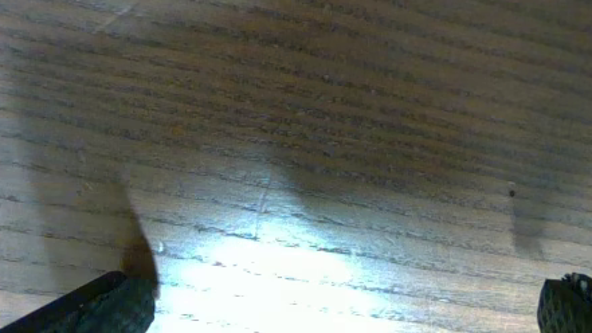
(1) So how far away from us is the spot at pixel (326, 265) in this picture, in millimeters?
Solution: ~103 millimeters.
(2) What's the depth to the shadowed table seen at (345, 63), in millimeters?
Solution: ~88 millimeters.
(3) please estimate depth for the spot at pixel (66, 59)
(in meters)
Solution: ~0.087 meters.
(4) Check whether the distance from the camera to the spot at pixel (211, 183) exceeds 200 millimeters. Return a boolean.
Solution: False
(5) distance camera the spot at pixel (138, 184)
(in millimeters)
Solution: ~95 millimeters.
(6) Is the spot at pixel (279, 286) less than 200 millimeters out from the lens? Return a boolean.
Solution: True
